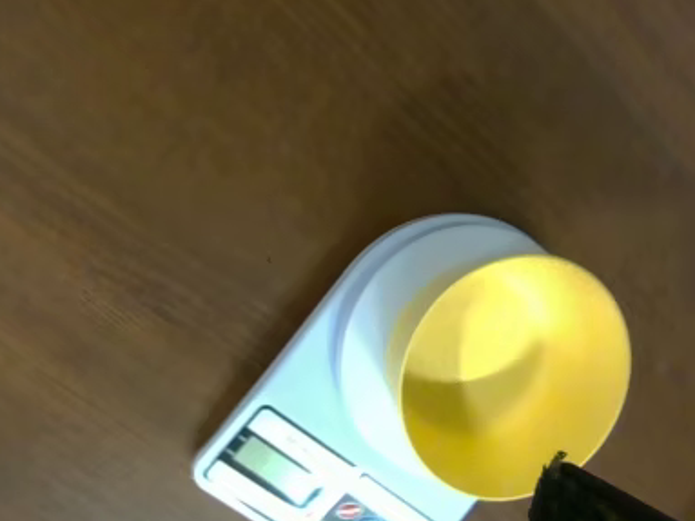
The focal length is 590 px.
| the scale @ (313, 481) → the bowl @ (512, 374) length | 5 inches. |
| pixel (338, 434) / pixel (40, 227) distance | 8 inches. |
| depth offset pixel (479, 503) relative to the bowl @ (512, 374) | 2 inches. |
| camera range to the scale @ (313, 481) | 13 inches. |
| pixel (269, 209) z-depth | 13 inches. |
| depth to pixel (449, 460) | 12 inches. |
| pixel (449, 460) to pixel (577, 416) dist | 3 inches. |
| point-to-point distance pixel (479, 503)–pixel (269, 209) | 9 inches. |
